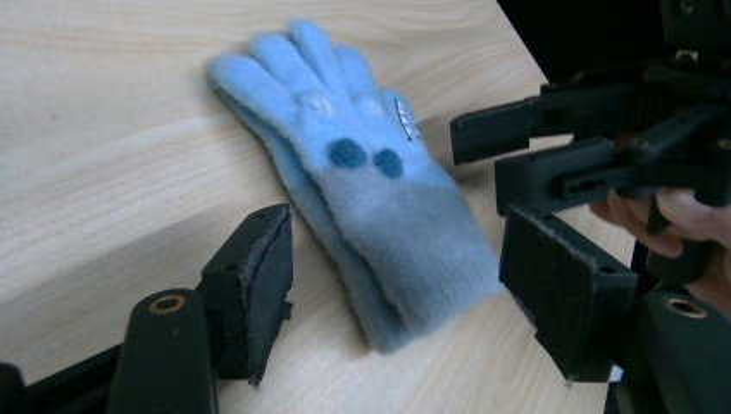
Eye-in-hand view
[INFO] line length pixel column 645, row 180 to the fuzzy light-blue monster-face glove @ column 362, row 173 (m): 0.10
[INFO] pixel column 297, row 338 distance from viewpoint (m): 0.12
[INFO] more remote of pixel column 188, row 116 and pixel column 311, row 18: pixel column 311, row 18
